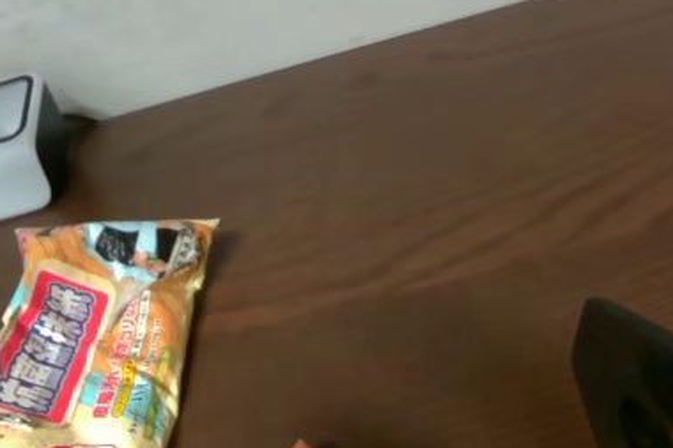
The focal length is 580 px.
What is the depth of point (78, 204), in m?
0.484
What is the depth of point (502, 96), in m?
0.446
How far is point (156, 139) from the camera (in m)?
0.546
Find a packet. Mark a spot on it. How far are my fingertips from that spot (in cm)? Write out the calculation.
Where the fingertips would meet: pixel (271, 361), depth ≈ 9.5 cm
Packet: pixel (98, 312), depth ≈ 31.3 cm
Forward = object depth - fingertip depth = 31.3 - 9.5 = 21.8 cm
Right of the fingertips ≈ -9.5 cm
Down from the fingertips ≈ 5.4 cm
Straight-line distance = √(forward² + right² + down²) = √(21.8² + (-9.5)² + 5.4²) = 24.4 cm
